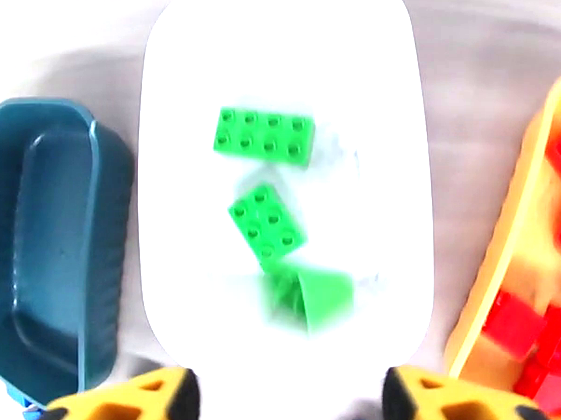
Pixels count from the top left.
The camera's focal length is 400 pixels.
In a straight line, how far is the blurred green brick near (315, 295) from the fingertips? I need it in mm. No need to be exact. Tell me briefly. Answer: 150 mm.
